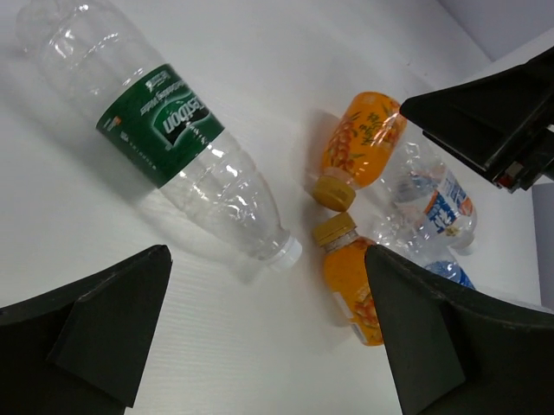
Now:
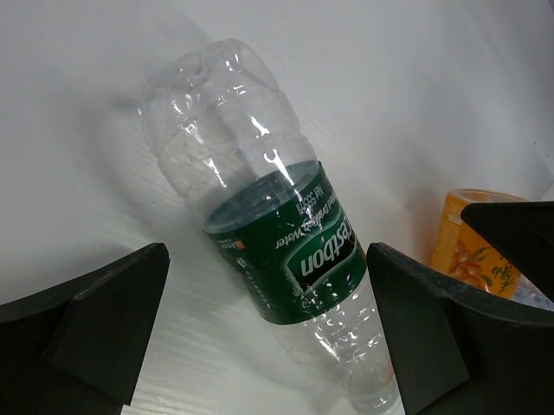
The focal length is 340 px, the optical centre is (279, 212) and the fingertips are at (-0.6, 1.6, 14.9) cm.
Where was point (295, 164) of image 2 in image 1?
[142, 58]
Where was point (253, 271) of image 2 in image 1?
[133, 140]
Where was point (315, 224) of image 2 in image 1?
[166, 95]
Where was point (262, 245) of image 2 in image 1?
[132, 116]
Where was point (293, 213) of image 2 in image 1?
[145, 88]
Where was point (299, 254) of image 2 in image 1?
[160, 117]
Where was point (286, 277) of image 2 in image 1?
[156, 136]
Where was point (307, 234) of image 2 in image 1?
[162, 102]
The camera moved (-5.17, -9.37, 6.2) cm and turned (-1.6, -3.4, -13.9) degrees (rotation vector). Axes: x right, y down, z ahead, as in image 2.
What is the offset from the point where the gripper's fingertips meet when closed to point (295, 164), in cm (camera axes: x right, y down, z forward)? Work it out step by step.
In image 1: (142, 58)
Lens distortion: small
With the camera's turn undone = (142, 58) rotated by (1.6, 3.4, 13.9) degrees = (205, 23)
Disparity in y = 23 - 164 = -141 px
Pixels from centre = 23 - 212 = -189 px
Depth = (focal length * move down - pixels from centre * move ahead) / disparity = (340 * (-9.37) - (-189) * 6.2) / (-141) = (-3185.8 - (-1171.8)) / (-141) = -2014 / (-141) = 14.3 cm
Right of the camera = (x - centre x) * depth / focal length = (295 - 279) * 14.3 / 340 = 0.7 cm
Down from the camera = (y - centre y) * depth / focal length = (164 - 212) * 14.3 / 340 = -2.0 cm
Offset = (right, down, depth) - fingertips = (0.7, -2.0, 14.3) - (-0.6, 1.6, 14.9) = (1.3, -3.6, -0.6) cm
Would the fingertips close on that exact spot? no
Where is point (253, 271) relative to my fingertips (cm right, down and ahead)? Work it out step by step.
In image 1: (133, 140)
Lens distortion: small
With the camera's turn undone = (133, 140) rotated by (1.6, 3.4, 13.9) degrees = (177, 102)
Disparity in y = 102 - 271 = -169 px
Pixels from centre = 102 - 212 = -110 px
Depth = (focal length * move down - pixels from centre * move ahead) / disparity = (340 * (-9.37) - (-110) * 6.2) / (-169) = (-3185.8 - (-682)) / (-169) = -2503.8 / (-169) = 14.8 cm
Right of the camera = (x - centre x) * depth / focal length = (253 - 279) * 14.8 / 340 = -1.1 cm
Down from the camera = (y - centre y) * depth / focal length = (271 - 212) * 14.8 / 340 = 2.6 cm
Offset = (right, down, depth) - fingertips = (-1.1, 2.6, 14.8) - (-0.6, 1.6, 14.9) = (-0.5, 1.0, -0.1) cm
Would the fingertips close on that exact spot? yes
